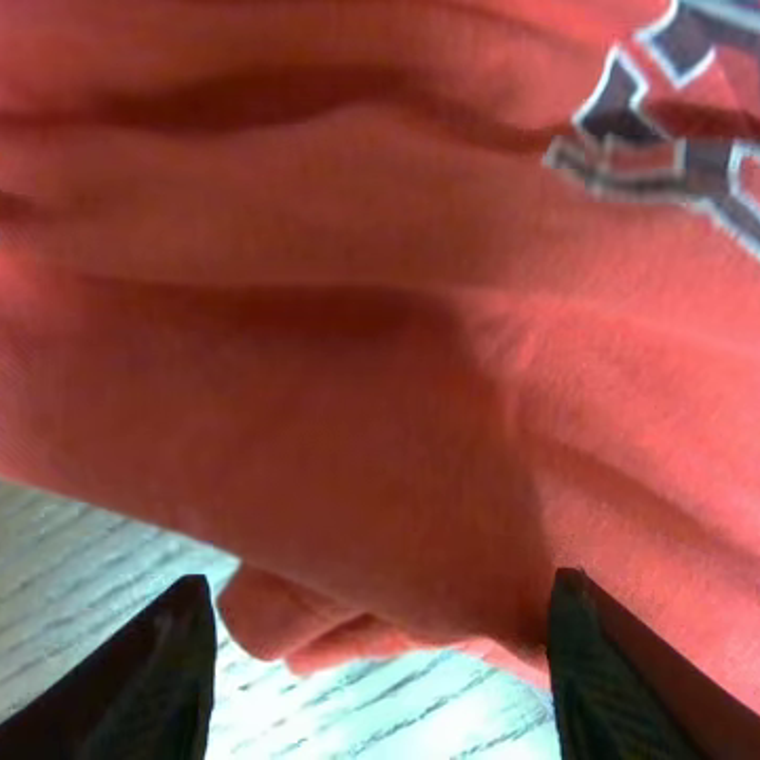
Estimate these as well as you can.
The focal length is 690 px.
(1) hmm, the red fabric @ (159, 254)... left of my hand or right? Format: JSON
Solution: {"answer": "left"}
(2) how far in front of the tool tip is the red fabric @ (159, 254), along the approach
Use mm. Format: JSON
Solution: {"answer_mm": 36}
